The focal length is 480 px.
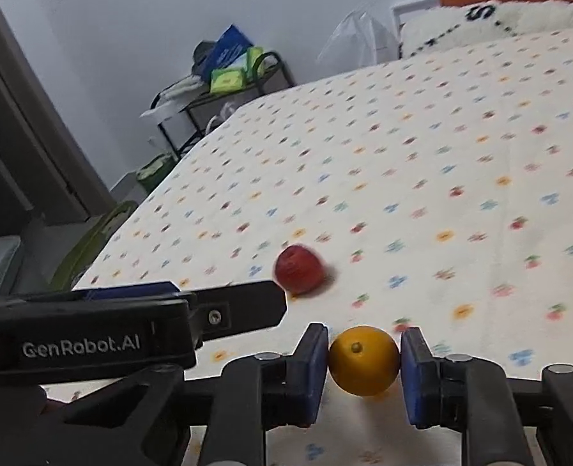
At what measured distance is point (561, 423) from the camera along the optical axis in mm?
68

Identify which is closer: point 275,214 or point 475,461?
point 475,461

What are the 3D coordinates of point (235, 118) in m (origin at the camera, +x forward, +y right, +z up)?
(0.520, -0.059, 0.126)

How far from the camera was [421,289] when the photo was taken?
20.2 cm

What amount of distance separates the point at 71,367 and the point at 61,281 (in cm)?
253.5

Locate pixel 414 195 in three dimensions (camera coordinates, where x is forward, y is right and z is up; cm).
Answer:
(25.8, 7.1, 2.1)

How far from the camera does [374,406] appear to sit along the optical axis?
0.168 m

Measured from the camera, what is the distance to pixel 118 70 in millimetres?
2301

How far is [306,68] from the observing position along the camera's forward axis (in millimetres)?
1876

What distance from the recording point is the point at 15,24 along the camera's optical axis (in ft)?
7.176

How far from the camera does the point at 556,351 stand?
146 millimetres

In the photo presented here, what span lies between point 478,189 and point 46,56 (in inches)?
108.99

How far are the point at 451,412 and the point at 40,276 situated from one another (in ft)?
5.532

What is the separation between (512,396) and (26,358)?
0.391 ft

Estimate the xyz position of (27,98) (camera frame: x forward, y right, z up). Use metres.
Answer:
(2.383, -1.520, 0.741)

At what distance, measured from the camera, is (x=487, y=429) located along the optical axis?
0.066m

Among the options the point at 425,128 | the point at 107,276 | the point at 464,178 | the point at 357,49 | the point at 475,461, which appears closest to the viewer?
the point at 475,461

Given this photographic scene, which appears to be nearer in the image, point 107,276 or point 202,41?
point 107,276

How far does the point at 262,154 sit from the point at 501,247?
248 mm

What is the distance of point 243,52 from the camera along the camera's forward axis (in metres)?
1.876

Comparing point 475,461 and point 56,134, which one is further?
point 56,134

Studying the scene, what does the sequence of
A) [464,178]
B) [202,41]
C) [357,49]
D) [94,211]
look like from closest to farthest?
[464,178]
[357,49]
[202,41]
[94,211]

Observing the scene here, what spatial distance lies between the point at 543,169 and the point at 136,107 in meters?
2.486
